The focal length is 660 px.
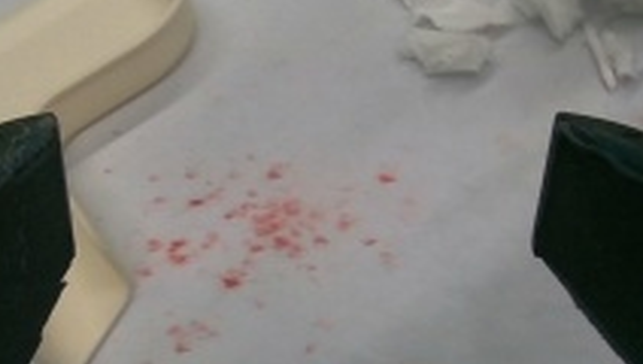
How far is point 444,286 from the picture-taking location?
0.525 ft

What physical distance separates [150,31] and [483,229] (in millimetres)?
124

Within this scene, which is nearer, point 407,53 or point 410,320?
point 410,320

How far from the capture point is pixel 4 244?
80mm

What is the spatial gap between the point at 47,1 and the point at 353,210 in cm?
17.8

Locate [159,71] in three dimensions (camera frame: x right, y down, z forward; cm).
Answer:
(-5.6, -3.8, 22.4)

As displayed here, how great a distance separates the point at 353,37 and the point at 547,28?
61 mm

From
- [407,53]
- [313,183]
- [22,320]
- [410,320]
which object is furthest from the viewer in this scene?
[407,53]

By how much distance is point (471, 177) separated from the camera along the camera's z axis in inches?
7.03

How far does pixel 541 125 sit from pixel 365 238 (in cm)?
5.9

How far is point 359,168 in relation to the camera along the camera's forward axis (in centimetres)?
18.8

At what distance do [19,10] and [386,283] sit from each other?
8.06 inches

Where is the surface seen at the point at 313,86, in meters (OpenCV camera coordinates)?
(-0.003, -0.031, 0.213)

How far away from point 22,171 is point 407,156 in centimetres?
12.0

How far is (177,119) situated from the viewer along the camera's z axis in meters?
0.214

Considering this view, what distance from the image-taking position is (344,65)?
0.216m

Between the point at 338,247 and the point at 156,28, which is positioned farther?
the point at 156,28

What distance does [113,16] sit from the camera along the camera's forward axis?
0.843 feet

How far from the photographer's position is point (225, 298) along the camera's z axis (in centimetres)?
16.8

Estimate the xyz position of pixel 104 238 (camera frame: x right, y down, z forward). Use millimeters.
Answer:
(-64, 16, 188)

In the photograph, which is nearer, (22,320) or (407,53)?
(22,320)

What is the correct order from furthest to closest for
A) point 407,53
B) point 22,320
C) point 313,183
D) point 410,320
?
1. point 407,53
2. point 313,183
3. point 410,320
4. point 22,320

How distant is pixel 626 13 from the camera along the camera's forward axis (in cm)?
20.6
